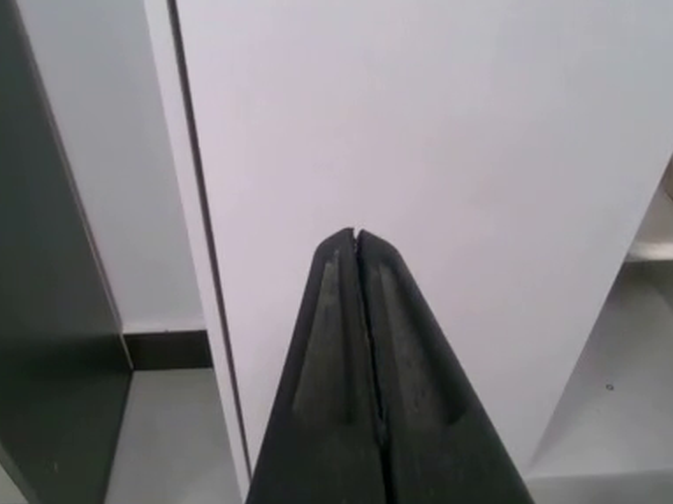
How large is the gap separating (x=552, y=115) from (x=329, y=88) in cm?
10.6

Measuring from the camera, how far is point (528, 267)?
333 millimetres

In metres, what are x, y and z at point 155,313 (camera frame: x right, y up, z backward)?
(-0.228, -0.077, -0.700)

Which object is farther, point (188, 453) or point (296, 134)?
point (188, 453)

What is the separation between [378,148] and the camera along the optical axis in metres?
0.277

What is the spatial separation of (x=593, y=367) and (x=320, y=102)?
465 mm

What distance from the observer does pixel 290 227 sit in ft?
0.999

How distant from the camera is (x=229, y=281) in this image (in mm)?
330

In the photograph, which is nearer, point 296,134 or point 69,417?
point 296,134

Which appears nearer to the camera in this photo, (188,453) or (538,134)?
(538,134)

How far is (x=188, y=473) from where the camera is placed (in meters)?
0.637

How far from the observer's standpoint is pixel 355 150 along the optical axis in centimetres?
27.6

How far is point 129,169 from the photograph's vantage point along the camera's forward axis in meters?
0.577

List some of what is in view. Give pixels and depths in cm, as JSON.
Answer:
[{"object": "closed door", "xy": [454, 127], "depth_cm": 27.2}]

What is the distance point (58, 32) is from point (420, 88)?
38.4cm

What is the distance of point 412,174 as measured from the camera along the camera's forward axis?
0.943ft

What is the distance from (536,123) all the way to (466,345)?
0.518 feet

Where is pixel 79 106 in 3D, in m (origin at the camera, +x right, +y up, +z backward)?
(-0.244, 0.139, -0.532)
